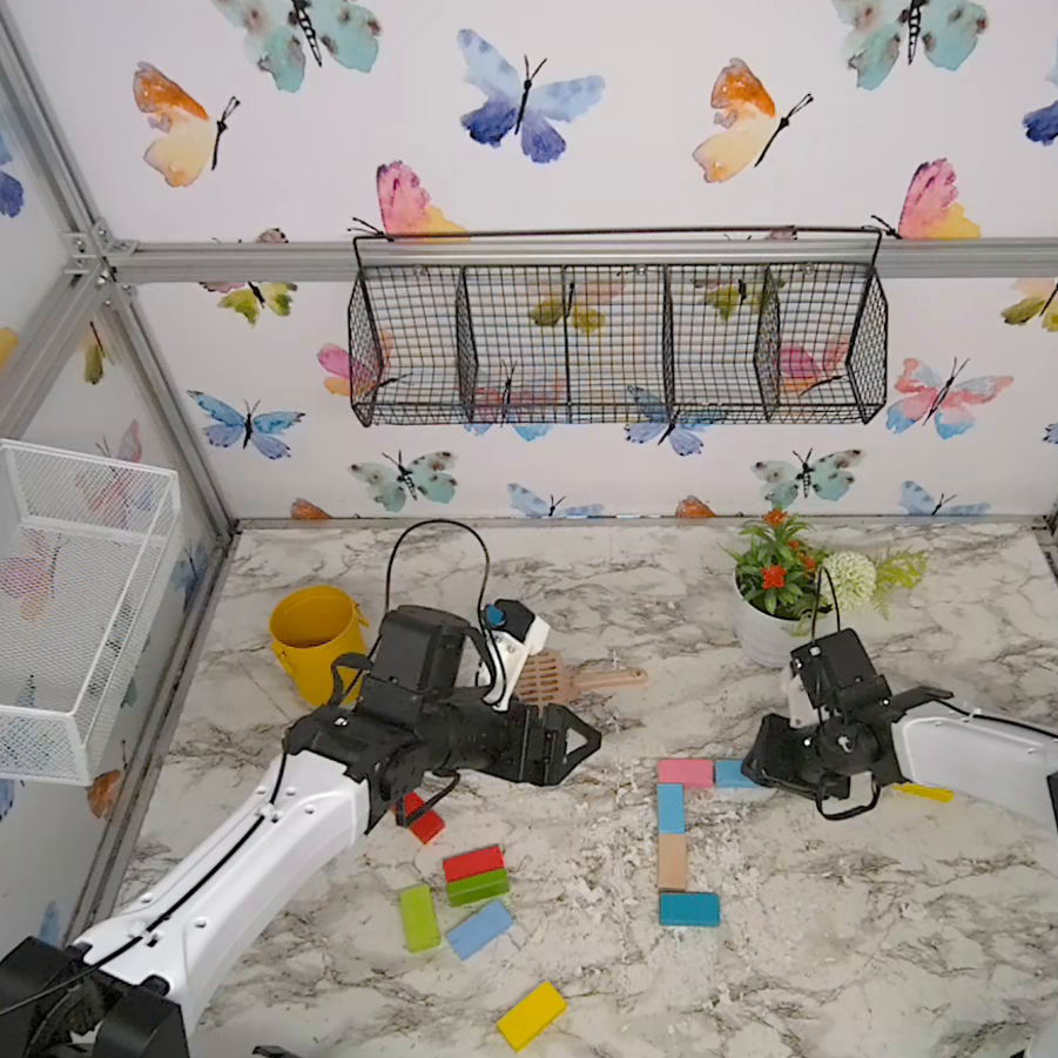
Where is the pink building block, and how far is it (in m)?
(695, 773), 0.979 m
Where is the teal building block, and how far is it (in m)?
(678, 910), 0.896 m
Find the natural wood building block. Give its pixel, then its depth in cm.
(673, 850), 92.3 cm
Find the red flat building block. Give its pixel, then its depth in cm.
(479, 861), 92.5 cm
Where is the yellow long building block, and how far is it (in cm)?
(527, 1021), 82.4 cm
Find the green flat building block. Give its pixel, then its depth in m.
(482, 887), 0.887 m
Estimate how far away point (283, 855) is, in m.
0.509
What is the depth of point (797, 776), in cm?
86.7
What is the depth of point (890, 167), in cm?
90.9
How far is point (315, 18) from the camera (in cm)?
80.2
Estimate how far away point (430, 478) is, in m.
1.219
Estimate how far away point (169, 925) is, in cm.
45.3
